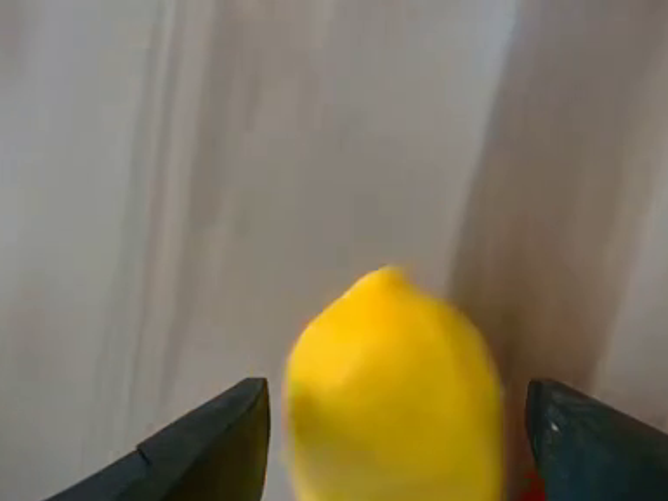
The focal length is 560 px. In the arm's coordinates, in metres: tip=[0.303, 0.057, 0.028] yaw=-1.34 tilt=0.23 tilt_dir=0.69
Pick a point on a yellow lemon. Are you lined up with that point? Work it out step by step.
Yellow lemon: pixel (391, 375)
Where the gripper would land: (406, 407)
Offset right in the picture: about -0.003 m
Offset up in the picture: about 0.006 m
Picture right, in the arm's axes = (cos(yaw), sin(yaw)) = (cos(-1.34), sin(-1.34)) = (0.229, -0.973)
Picture up, in the arm's axes = (-sin(yaw), cos(yaw)) = (0.973, 0.229)
Move = offset right * picture right + offset up * picture up = -0.003 * (0.229, -0.973) + 0.006 * (0.973, 0.229) = (0.005, 0.004) m
New position = tip + move = (0.303, 0.057) + (0.005, 0.004) = (0.308, 0.061) m
Distance to move = sqrt(0.005^2 + 0.004^2) = 0.006 m
Lined up (within 0.02 m)? 0.006 < 0.02, so yes
